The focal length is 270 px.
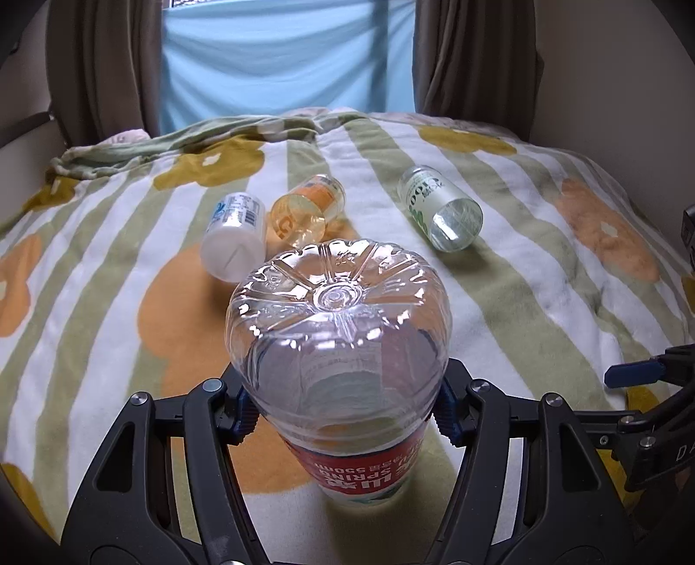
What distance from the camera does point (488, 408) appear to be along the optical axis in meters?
0.064

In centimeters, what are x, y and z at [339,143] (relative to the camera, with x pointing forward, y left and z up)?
(49.7, 1.5, 25.7)

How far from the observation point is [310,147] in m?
0.487

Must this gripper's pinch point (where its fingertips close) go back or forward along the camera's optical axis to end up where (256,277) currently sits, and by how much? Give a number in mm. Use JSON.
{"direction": "back", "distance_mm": 46}

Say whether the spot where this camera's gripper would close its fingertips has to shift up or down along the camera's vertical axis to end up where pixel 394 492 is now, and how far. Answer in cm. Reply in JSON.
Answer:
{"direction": "down", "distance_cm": 7.7}

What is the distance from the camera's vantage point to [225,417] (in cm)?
6.7

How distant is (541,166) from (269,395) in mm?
601

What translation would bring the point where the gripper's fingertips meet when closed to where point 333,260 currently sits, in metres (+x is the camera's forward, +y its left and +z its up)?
(-0.043, 0.004, 0.038)

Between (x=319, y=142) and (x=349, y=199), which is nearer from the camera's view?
(x=349, y=199)

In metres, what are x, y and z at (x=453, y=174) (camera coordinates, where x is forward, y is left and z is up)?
(0.398, -0.175, 0.161)

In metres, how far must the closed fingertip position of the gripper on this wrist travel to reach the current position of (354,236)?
0.158

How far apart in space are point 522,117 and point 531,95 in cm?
12.2

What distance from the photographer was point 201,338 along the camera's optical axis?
17.5cm

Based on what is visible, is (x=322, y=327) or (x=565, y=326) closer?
(x=322, y=327)

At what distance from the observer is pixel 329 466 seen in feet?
0.235

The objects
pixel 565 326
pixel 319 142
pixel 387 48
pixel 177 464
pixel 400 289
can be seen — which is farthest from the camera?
pixel 387 48

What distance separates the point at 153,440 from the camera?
0.050 m

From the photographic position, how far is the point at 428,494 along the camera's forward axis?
0.099 meters

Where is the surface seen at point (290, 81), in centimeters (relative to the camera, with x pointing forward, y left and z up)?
(82.6, 21.8, 73.2)

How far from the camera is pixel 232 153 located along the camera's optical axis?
46.9 centimetres

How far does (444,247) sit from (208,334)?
0.226 metres

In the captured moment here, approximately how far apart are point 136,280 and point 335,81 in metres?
1.022

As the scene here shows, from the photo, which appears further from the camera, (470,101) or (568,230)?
(470,101)

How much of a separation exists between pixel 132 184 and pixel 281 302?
0.571 meters

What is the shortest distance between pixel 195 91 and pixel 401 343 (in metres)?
1.145

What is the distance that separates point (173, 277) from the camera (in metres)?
0.225

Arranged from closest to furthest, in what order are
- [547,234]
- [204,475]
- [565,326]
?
[204,475] < [565,326] < [547,234]
